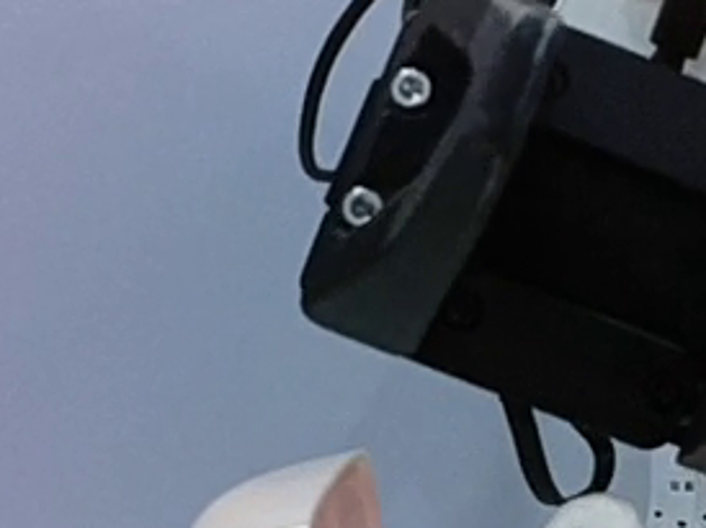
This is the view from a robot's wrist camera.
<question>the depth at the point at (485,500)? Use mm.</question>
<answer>Roughly 794 millimeters.</answer>
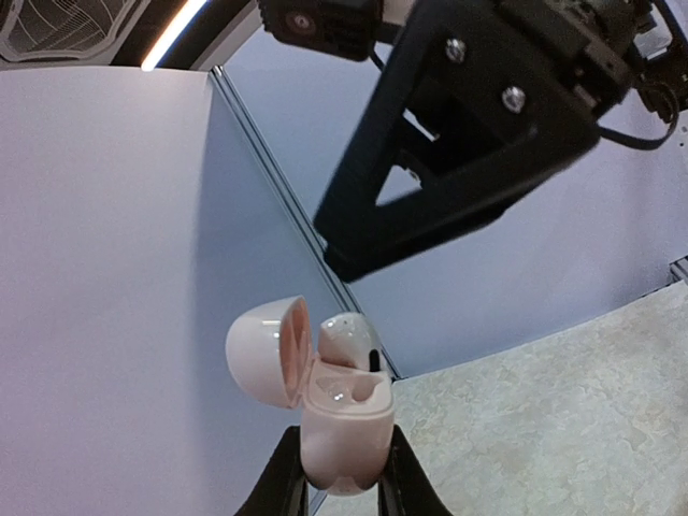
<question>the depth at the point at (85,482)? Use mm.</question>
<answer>Roughly 325 millimeters.</answer>
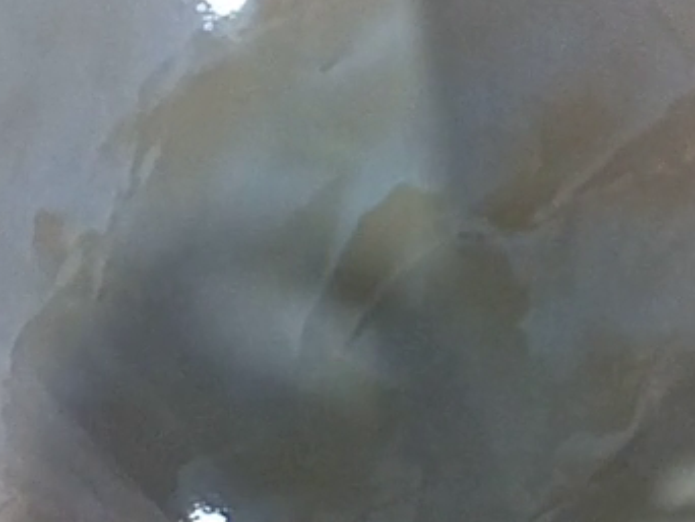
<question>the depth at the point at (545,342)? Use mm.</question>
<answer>Roughly 69 millimeters.</answer>
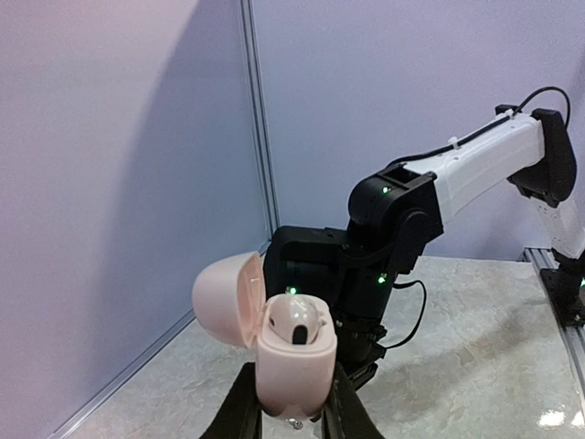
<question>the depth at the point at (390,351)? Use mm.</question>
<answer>Roughly 456 millimeters.</answer>
